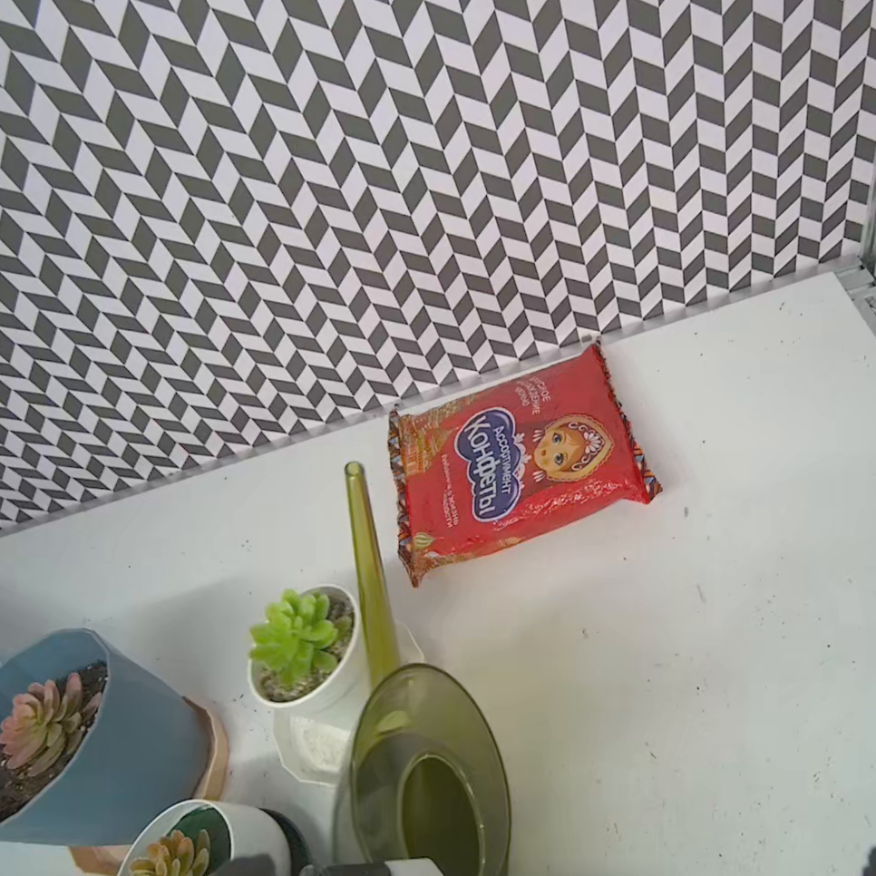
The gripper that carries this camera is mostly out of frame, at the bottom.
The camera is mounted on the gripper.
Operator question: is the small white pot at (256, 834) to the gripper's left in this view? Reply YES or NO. YES.
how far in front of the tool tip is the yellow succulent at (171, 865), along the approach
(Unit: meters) 0.192
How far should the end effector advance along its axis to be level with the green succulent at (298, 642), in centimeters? 29.1
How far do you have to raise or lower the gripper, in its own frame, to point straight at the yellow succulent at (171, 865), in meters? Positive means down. +0.271
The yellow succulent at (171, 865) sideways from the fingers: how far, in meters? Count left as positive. +0.226
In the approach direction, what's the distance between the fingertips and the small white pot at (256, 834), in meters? 0.216
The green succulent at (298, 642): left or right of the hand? left
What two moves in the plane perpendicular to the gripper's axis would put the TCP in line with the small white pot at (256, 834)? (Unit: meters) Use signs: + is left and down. (+0.182, +0.274)
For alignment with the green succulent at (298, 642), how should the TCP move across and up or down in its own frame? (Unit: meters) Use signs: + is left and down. (+0.162, +0.181)
